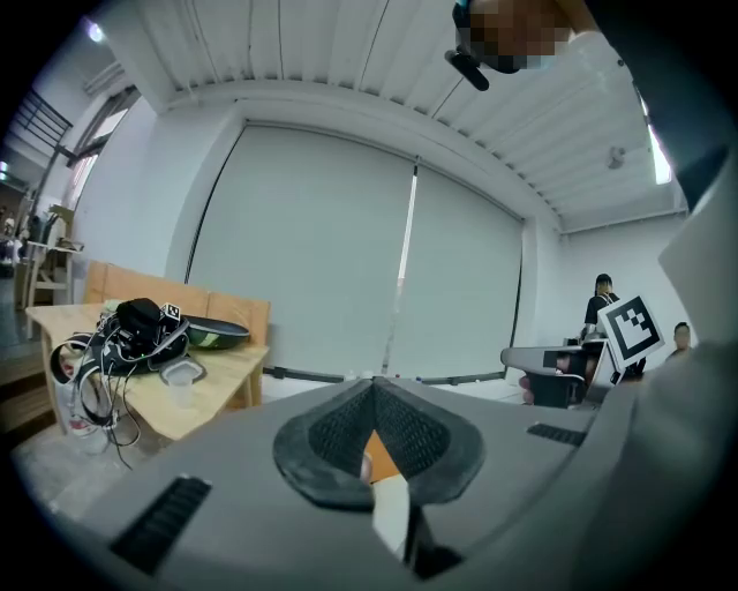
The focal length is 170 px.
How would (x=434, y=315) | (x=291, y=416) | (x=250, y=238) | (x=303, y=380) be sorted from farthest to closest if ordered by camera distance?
(x=434, y=315)
(x=303, y=380)
(x=250, y=238)
(x=291, y=416)

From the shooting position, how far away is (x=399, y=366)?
1.450 metres

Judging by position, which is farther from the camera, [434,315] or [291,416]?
[434,315]

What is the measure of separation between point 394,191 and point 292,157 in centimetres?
96.6

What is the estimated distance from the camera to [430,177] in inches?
60.81

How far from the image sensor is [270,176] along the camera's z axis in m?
1.177

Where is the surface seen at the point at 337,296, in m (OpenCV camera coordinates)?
(-0.254, 0.017, 1.321)

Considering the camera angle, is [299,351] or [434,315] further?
[434,315]

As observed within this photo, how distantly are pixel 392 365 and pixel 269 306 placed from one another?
3.533 feet

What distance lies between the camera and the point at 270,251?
1.197 meters

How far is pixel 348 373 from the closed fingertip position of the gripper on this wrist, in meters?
1.248

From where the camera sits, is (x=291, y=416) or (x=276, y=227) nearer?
(x=291, y=416)

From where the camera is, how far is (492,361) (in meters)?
1.769

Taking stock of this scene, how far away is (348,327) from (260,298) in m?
0.716

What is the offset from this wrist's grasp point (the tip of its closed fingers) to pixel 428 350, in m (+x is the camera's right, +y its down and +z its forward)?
(0.527, 0.469, 1.410)

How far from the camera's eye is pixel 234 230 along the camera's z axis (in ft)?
3.673

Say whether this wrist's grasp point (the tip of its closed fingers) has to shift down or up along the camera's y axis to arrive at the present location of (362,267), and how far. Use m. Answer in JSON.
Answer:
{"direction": "up", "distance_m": 0.265}

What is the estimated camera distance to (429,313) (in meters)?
1.520

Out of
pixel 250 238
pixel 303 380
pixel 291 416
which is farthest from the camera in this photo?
pixel 303 380

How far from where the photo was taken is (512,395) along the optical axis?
1.553 meters

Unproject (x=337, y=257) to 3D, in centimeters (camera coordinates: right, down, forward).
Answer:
(-25.6, -27.8, 132.1)

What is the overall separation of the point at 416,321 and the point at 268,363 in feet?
4.177

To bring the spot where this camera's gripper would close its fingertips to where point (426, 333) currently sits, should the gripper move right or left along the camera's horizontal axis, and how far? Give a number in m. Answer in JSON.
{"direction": "right", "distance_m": 0.496}

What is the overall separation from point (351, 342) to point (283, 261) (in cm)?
81.6

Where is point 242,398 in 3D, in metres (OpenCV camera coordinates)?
(-0.782, 0.645, 0.831)

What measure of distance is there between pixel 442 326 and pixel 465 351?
439mm

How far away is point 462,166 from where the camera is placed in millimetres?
1507
